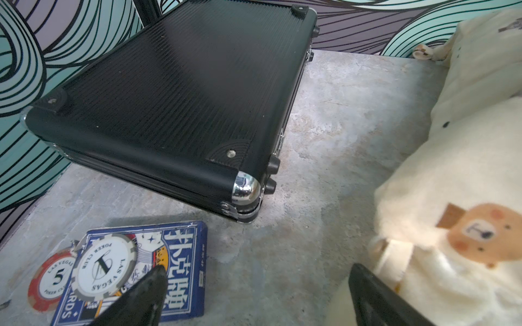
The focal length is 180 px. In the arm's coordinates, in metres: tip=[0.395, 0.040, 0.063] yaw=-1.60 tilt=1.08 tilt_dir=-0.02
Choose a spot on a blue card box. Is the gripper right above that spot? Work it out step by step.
Blue card box: pixel (180, 262)
Where the gripper would land: (259, 278)
Gap right in the image ≈ -0.056 m
Gap up in the image ≈ 0.008 m
Image right, in the arm's axes = (cos(yaw), sin(yaw)) = (cos(-1.60), sin(-1.60)) = (-0.029, -1.000)
Image up, in the arm's axes = (-sin(yaw), cos(yaw)) = (1.000, -0.029)
Move = gap right * image right + gap up * image up = -0.056 * (-0.029, -1.000) + 0.008 * (1.000, -0.029) = (0.010, 0.056) m
Target = tip + move = (0.395, 0.040) + (0.010, 0.056) = (0.405, 0.096) m
Distance to move = sqrt(0.010^2 + 0.056^2) = 0.057 m
Lined up (within 0.02 m)? 0.057 >= 0.02, so no
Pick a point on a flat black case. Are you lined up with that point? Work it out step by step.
Flat black case: pixel (175, 98)
Where the gripper would land: (259, 278)
Gap right in the image ≈ -0.074 m
Gap up in the image ≈ 0.124 m
Image right, in the arm's axes = (cos(yaw), sin(yaw)) = (cos(-1.60), sin(-1.60)) = (-0.029, -1.000)
Image up, in the arm's axes = (-sin(yaw), cos(yaw)) = (1.000, -0.029)
Move = gap right * image right + gap up * image up = -0.074 * (-0.029, -1.000) + 0.124 * (1.000, -0.029) = (0.126, 0.070) m
Target = tip + move = (0.395, 0.040) + (0.126, 0.070) = (0.521, 0.110) m
Distance to move = sqrt(0.126^2 + 0.070^2) = 0.144 m
Lined up (within 0.02 m)? 0.144 >= 0.02, so no
